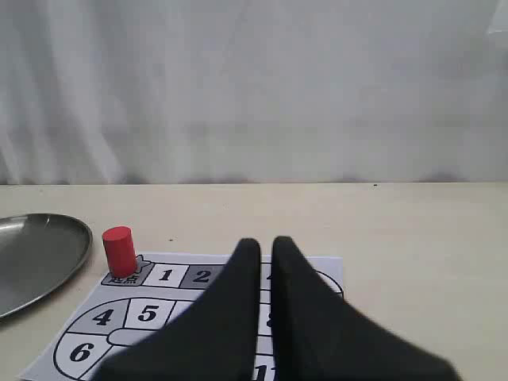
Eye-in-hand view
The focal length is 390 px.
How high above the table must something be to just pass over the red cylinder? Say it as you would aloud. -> Six centimetres.
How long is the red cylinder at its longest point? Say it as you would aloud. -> Six centimetres.
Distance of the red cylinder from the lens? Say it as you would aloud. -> Forty-seven centimetres.
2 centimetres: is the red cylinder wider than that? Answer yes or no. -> Yes.
